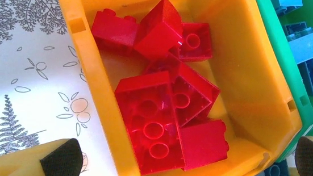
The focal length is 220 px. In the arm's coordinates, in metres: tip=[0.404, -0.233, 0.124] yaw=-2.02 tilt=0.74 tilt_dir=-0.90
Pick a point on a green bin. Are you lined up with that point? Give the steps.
Green bin: pixel (275, 36)
Where the gripper would land if it went straight down: (156, 135)
Offset right in the image: about 0.076 m
Offset up in the image: about 0.066 m
Image right, in the arm's axes = (cos(yaw), sin(yaw)) = (cos(-2.02), sin(-2.02)) = (-0.434, -0.901)
Image up, in the arm's axes = (-sin(yaw), cos(yaw)) = (0.901, -0.434)
Move = offset right * image right + offset up * image up = 0.076 * (-0.434, -0.901) + 0.066 * (0.901, -0.434) = (0.026, -0.097) m
Goal = tip + move = (0.404, -0.233) + (0.026, -0.097) = (0.430, -0.330) m
Length of the move = sqrt(0.026^2 + (-0.097)^2) = 0.100 m
Lined up (within 0.02 m)? 0.100 >= 0.02, so no
